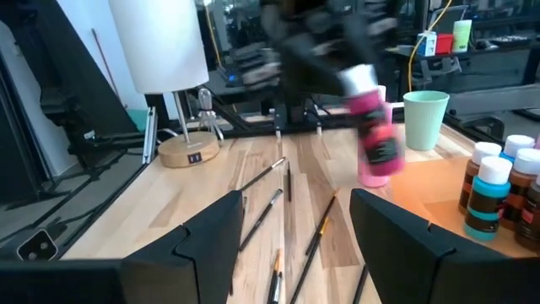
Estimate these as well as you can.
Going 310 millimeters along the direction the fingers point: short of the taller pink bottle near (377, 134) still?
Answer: No
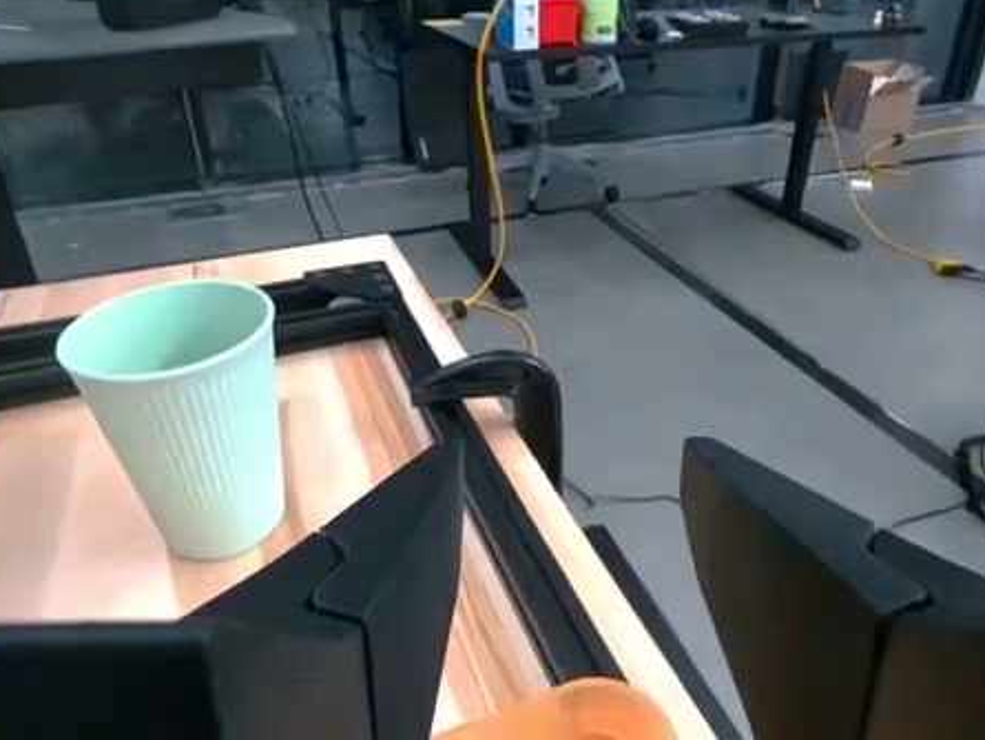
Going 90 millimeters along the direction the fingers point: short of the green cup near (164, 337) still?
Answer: Yes
